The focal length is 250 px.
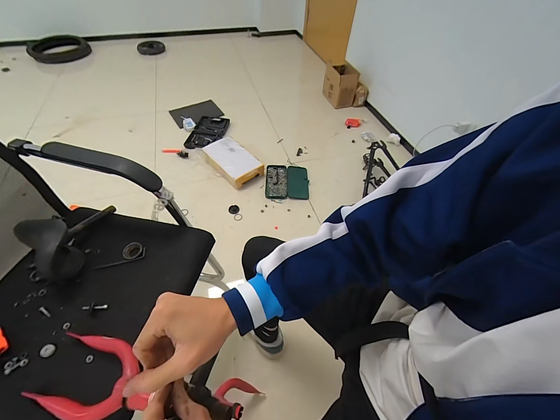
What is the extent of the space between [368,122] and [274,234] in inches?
44.24

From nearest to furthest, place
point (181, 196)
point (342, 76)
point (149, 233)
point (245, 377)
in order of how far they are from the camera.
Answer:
1. point (149, 233)
2. point (245, 377)
3. point (181, 196)
4. point (342, 76)

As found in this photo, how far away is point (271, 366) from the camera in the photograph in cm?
87.1

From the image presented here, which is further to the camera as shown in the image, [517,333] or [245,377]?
[245,377]

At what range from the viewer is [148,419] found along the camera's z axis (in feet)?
0.889

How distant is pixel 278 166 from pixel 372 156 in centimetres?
54.2

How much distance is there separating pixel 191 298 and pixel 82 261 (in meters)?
0.498

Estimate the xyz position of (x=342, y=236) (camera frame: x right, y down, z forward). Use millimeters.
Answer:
(91, 38, 363)

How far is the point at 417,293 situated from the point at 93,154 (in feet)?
2.351

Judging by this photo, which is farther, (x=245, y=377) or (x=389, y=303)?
(x=245, y=377)

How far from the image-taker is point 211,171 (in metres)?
1.448

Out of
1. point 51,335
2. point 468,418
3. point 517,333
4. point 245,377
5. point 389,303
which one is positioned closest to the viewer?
point 517,333

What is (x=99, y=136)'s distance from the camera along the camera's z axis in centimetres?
159.0

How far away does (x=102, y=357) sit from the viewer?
0.497 metres

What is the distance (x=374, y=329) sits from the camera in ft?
1.404

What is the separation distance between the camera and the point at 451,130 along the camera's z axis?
119.9cm

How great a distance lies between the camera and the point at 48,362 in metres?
0.493

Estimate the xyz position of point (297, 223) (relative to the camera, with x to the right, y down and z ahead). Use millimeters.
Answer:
(89, 67, 1280)

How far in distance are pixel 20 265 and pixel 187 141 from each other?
3.799 ft

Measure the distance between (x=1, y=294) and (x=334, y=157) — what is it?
1508mm

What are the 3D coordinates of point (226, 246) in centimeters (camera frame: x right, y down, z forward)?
(-26.8, 18.3, 125.0)

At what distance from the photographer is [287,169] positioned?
1.471 meters

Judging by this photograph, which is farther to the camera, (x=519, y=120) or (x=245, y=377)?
(x=245, y=377)
